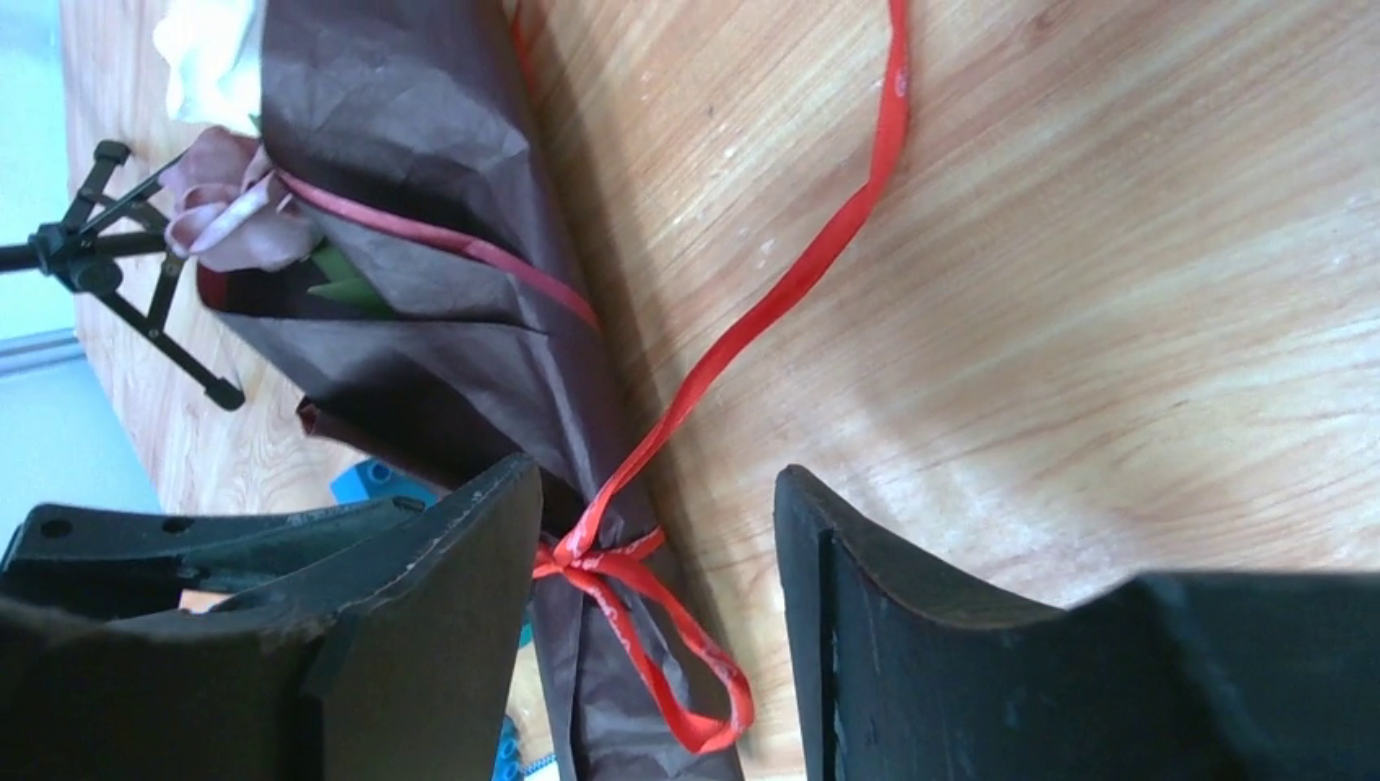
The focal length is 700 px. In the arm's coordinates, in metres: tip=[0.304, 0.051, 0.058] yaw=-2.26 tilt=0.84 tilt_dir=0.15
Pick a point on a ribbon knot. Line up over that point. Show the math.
Ribbon knot: pixel (588, 555)
Where the gripper would land: (773, 408)
Gap right in the image ~ -0.033 m
Gap up in the image ~ -0.039 m
Image right, in the arm's axes = (cos(yaw), sin(yaw)) = (cos(-2.26), sin(-2.26)) = (-0.636, -0.772)
Image up, in the arm's axes = (-sin(yaw), cos(yaw)) = (0.772, -0.636)
Move = gap right * image right + gap up * image up = -0.033 * (-0.636, -0.772) + (-0.039) * (0.772, -0.636) = (-0.009, 0.050) m
Goal = tip + move = (0.304, 0.051) + (-0.009, 0.050) = (0.295, 0.101) m
Distance to move = sqrt((-0.009)**2 + 0.050**2) = 0.051 m
Lined up to begin with (within 0.02 m)? 0.051 >= 0.02, so no
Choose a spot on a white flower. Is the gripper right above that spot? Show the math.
White flower: pixel (213, 57)
Where the gripper would land: (773, 408)
Gap right in the image ~ -0.119 m
Gap up in the image ~ 0.087 m
Image right, in the arm's axes = (cos(yaw), sin(yaw)) = (cos(-2.26), sin(-2.26)) = (-0.636, -0.772)
Image up, in the arm's axes = (-sin(yaw), cos(yaw)) = (0.772, -0.636)
Move = gap right * image right + gap up * image up = -0.119 * (-0.636, -0.772) + 0.087 * (0.772, -0.636) = (0.143, 0.037) m
Goal = tip + move = (0.304, 0.051) + (0.143, 0.037) = (0.447, 0.088) m
Distance to move = sqrt(0.143**2 + 0.037**2) = 0.148 m
Lined up (within 0.02 m)? 0.148 >= 0.02, so no
